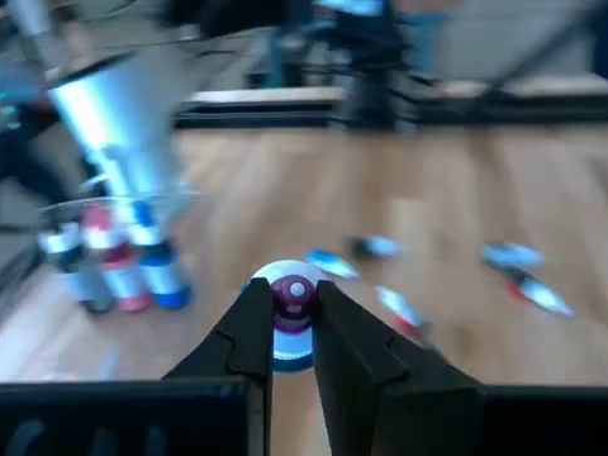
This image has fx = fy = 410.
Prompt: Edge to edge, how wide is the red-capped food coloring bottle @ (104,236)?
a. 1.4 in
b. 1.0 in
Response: a

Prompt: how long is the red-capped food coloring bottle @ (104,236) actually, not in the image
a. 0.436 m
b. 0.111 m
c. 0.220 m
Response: b

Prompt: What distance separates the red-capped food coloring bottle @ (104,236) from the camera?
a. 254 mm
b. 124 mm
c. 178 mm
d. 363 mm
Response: d

